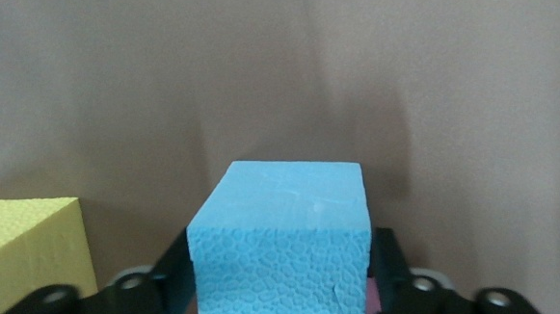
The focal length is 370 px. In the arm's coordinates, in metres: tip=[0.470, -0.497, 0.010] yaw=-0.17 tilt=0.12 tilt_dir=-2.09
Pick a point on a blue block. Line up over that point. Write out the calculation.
Blue block: pixel (280, 255)
Where the gripper would land: (288, 256)
Error right in the picture ≈ 0.003 m
Error up in the picture ≈ 0.029 m
Picture right, in the arm's axes = (cos(yaw), sin(yaw)) = (cos(-0.17), sin(-0.17)) = (0.986, -0.169)
Picture up, in the arm's axes = (-sin(yaw), cos(yaw)) = (0.169, 0.986)
Move = error right × picture right + error up × picture up = 0.003 × (0.986, -0.169) + 0.029 × (0.169, 0.986) = (0.008, 0.028) m
Goal = tip + move = (0.470, -0.497) + (0.008, 0.028) = (0.478, -0.469) m
Distance to move = √(0.008² + 0.028²) = 0.029 m
Lined up before the move (within 0.02 m)? 0.029 ≥ 0.02, so no
